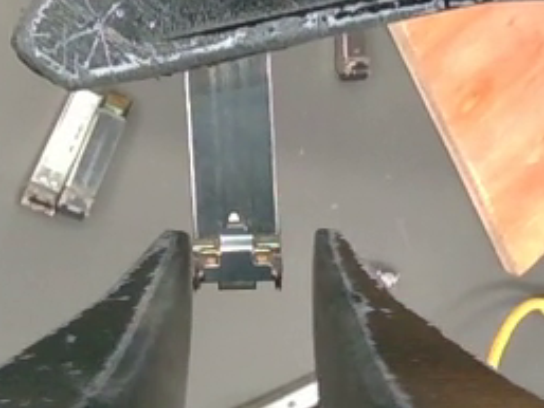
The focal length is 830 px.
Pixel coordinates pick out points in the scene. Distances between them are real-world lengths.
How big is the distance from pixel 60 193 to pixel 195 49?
9.99 inches

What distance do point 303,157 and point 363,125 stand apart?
0.124ft

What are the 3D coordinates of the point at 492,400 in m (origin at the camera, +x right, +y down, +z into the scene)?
(0.021, 0.019, 0.080)

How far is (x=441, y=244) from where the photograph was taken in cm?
46.3

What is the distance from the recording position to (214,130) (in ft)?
0.427

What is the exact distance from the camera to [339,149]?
424 mm

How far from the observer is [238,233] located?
13.2 cm

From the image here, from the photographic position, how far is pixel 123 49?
0.380 ft

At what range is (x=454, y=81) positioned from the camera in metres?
0.438

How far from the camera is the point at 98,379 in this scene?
85 mm

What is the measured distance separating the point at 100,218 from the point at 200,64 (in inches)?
10.49

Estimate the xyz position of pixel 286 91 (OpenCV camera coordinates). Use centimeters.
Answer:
(0.7, -5.5, 40.5)

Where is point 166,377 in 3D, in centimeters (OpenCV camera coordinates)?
(-1.3, 2.1, 10.5)

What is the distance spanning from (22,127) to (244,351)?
15.5 cm

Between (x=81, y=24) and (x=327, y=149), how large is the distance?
310 mm

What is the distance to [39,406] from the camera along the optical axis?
76mm

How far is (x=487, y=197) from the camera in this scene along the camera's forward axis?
0.463 metres
